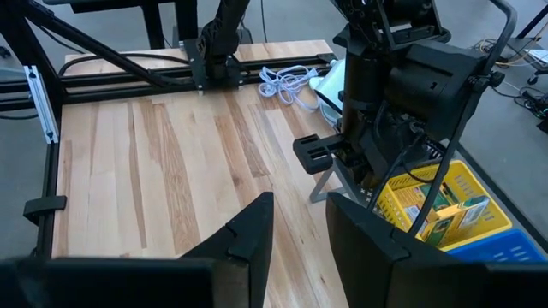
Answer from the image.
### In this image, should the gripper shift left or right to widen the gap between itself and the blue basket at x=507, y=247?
Left

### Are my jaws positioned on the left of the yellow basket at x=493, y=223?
Yes

